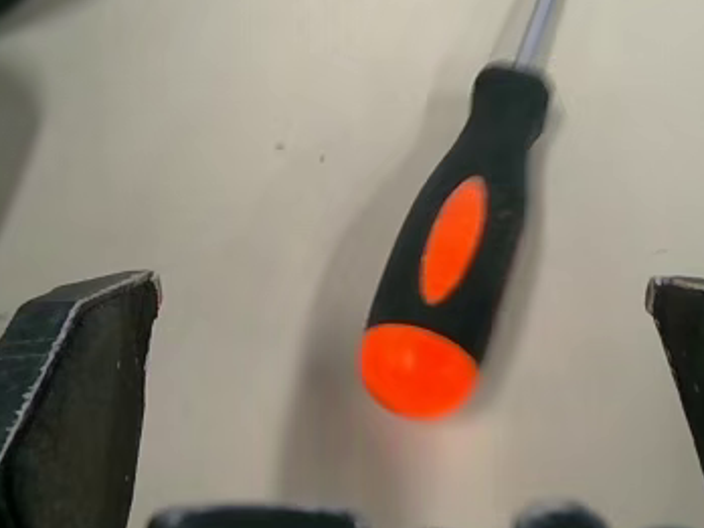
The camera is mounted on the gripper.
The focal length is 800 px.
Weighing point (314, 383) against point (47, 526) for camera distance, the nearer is point (47, 526).
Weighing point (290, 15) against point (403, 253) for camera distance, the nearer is point (403, 253).
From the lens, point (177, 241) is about 167 millimetres away.
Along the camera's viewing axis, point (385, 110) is 184 millimetres out.
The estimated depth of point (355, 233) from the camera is 168 millimetres.
